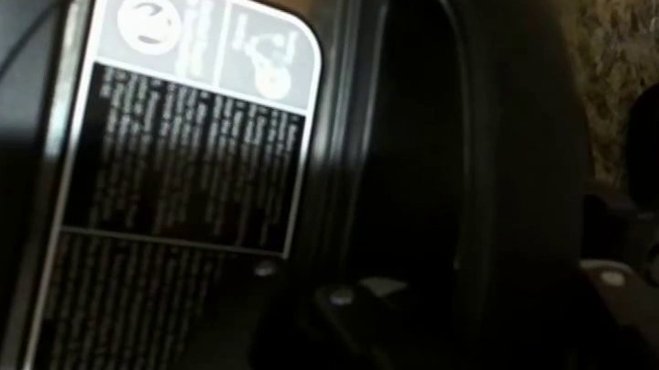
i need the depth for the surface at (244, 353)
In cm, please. 10.6
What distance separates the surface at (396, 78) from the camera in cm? 13.8
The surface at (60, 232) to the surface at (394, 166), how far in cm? 6.2
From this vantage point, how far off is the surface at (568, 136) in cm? 12.5
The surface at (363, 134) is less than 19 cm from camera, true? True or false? True
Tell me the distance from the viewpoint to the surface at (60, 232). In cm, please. 12.2
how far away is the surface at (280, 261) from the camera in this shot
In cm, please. 13.3
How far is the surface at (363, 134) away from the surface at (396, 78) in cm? 1.3
